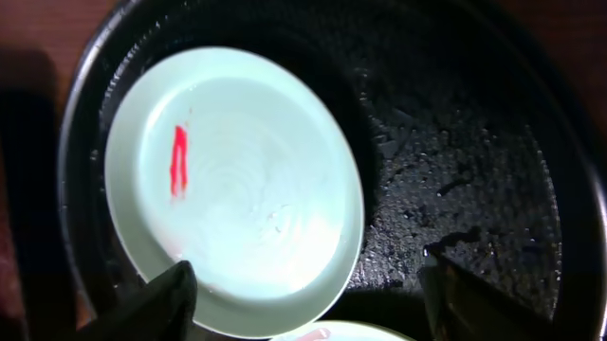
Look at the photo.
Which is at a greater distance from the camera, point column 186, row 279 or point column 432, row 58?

That would be point column 432, row 58.

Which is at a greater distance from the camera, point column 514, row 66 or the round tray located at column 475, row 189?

That would be the round tray located at column 475, row 189.

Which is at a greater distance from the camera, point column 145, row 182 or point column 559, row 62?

That would be point column 145, row 182.

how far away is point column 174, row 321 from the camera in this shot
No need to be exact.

Looks like 82 millimetres.

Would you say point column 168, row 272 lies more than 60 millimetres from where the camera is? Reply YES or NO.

YES.

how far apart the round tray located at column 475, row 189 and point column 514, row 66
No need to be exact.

Just about 61 millimetres.

